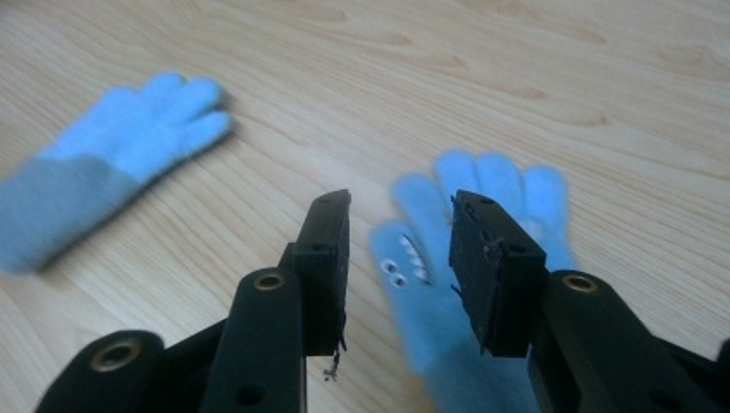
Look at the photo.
Query: Estimate how far from the lens the grey cuff at (x=59, y=207) is. Use centimeters.
Result: 17.1 centimeters
Query: Distance from camera to the point at (x=389, y=365) minus distance to the point at (x=496, y=289): what is it? Use centimeters.
Result: 6.6 centimeters
Query: Work out how far the point at (x=188, y=288) is from the camera's viewpoint. Use centimeters.
Result: 16.3 centimeters
Query: Which has more distance from the camera: the point at (x=142, y=302) or the point at (x=37, y=109)?
Result: the point at (x=37, y=109)
Query: The point at (x=424, y=365) further away than the point at (x=338, y=215)?
Result: yes
